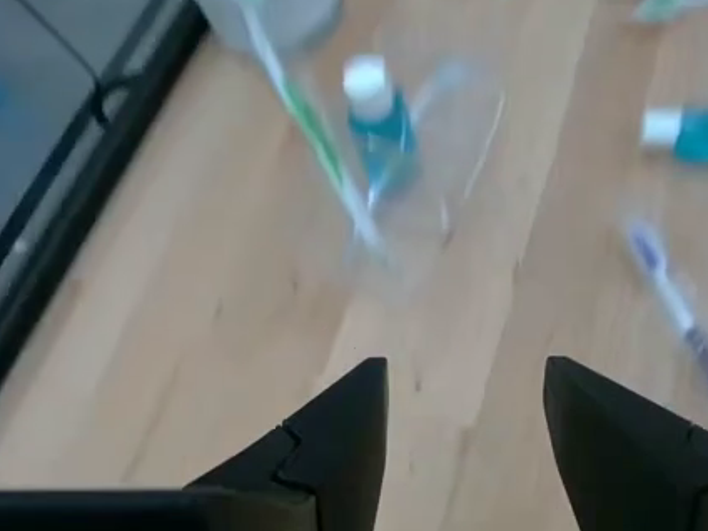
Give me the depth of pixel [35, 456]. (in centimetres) Around 34.7 centimetres.
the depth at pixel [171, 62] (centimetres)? Maybe 44.1 centimetres.
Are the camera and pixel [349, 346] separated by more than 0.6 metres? No
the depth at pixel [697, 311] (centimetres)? Maybe 27.4 centimetres.
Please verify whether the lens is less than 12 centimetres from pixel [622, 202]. No
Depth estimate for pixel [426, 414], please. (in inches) 11.5 inches from the camera.
